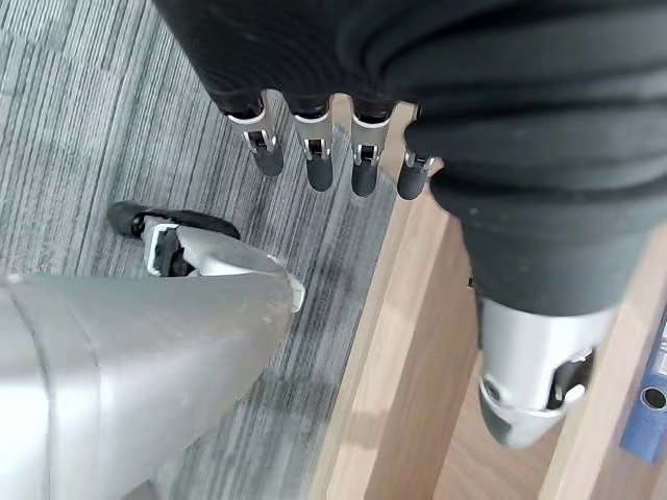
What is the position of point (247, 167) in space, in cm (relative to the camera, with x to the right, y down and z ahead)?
(-15.0, -16.2, 52.5)

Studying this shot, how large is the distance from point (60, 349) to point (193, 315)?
53 millimetres

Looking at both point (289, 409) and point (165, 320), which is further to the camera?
point (289, 409)

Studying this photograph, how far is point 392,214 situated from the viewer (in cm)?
63.8

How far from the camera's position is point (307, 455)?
0.679m

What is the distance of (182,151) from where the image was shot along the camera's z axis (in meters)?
0.487

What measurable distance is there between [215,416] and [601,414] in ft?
1.168

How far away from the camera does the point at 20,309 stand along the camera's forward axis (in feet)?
0.345

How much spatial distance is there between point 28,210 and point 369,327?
543 mm

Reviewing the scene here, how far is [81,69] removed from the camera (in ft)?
1.410

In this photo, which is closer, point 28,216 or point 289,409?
point 28,216

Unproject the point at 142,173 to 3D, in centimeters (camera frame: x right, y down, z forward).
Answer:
(-28.7, -13.7, 47.5)

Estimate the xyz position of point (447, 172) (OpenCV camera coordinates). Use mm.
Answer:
(20, -17, 60)

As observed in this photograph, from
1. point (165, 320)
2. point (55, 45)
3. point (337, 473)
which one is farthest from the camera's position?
point (337, 473)

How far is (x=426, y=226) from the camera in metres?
0.603

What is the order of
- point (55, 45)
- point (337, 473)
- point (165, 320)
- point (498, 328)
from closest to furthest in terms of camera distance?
1. point (498, 328)
2. point (165, 320)
3. point (55, 45)
4. point (337, 473)

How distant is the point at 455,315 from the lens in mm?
660

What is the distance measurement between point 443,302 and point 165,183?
527 millimetres

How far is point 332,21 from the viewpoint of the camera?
5.2 cm

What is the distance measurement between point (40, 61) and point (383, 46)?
579 millimetres

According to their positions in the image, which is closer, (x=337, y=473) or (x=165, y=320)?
(x=165, y=320)

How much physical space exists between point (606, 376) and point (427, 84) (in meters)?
0.378

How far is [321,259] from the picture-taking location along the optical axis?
1.991 ft
